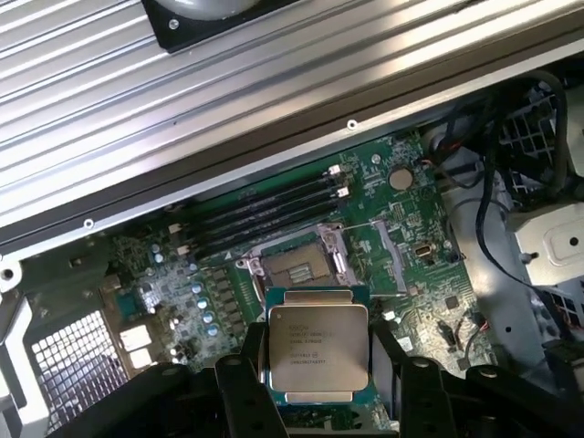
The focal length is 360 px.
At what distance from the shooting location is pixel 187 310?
1.094 ft

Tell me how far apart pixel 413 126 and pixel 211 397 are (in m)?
0.295

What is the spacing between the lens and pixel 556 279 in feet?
0.793

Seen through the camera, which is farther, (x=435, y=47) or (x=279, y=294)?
(x=435, y=47)

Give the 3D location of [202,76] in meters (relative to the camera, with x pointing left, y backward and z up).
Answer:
(0.086, -0.346, 0.142)

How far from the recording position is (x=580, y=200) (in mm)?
234

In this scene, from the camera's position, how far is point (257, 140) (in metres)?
0.172

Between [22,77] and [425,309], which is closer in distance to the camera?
[425,309]

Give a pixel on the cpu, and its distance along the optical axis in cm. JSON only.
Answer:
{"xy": [317, 350], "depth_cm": 13.7}

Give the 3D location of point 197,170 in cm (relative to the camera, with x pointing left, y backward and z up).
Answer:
(4.5, -17.2, 2.5)

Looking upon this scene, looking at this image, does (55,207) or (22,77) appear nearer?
(55,207)

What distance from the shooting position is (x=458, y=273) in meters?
0.326

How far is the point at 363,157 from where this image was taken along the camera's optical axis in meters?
0.323

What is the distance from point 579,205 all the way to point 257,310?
260mm

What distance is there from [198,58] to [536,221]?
1.041 feet

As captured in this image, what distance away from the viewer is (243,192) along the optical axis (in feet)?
1.070

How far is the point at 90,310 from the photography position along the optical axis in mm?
283

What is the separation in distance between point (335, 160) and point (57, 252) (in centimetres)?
22.4
